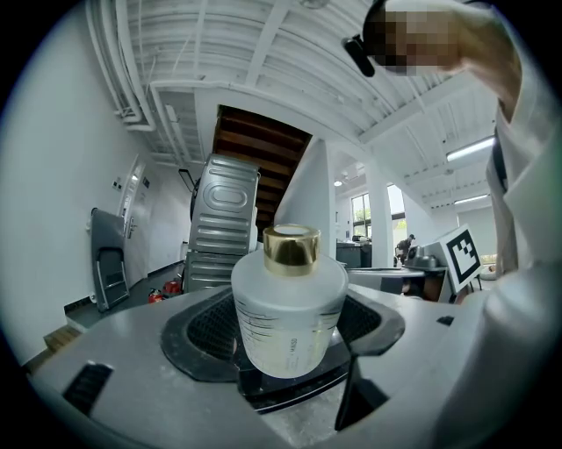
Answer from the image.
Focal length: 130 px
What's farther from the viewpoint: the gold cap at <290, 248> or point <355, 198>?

Point <355, 198>

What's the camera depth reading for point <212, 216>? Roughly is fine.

1.0 m

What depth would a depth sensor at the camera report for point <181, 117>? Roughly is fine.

1.3 m

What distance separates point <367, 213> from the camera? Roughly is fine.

6.2 m

